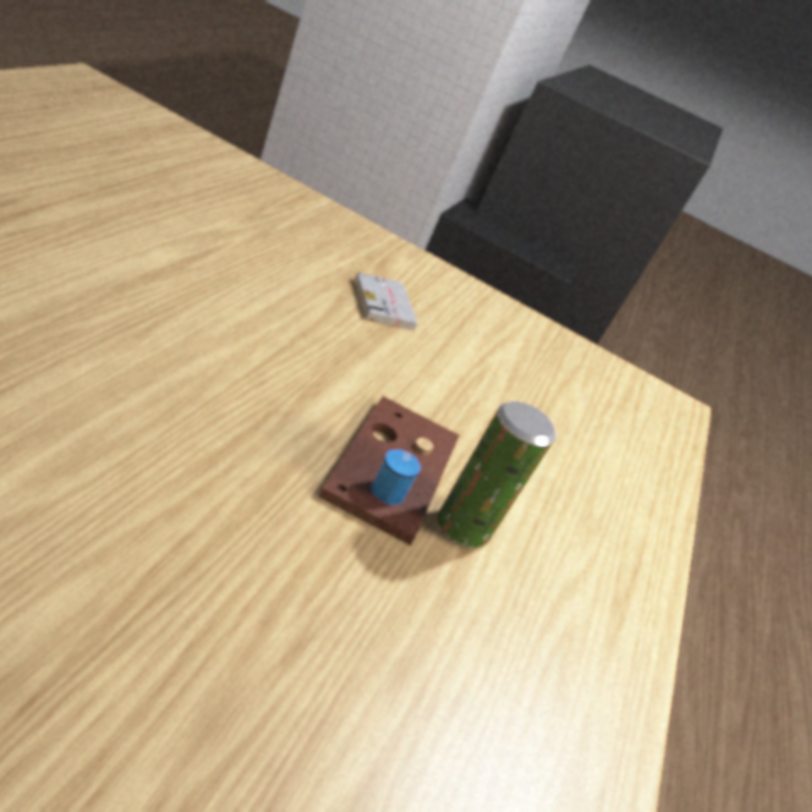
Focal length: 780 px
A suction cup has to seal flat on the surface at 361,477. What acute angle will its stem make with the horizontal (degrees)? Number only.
90

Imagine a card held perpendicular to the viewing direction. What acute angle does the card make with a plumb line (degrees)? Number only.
33

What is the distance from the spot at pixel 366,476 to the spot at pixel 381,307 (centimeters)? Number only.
32.1

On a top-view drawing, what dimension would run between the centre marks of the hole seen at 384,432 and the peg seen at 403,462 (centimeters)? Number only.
8.5

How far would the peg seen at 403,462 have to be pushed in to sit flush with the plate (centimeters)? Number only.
3.7

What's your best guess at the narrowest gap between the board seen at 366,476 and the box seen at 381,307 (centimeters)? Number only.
16.5

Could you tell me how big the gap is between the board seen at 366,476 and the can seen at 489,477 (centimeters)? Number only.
1.0

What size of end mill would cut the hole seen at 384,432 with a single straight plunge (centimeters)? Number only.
2.8

